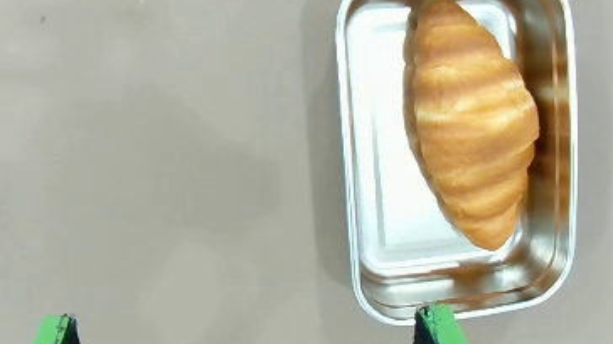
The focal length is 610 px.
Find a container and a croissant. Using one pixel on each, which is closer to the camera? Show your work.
Container: at (411, 260), depth ≈ 36.9 cm
Croissant: at (469, 102), depth ≈ 30.4 cm
Compare the depths: 30.4 < 36.9
Closer: croissant
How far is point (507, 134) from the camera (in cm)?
30.7
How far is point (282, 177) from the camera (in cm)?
36.0
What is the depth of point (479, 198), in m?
0.326
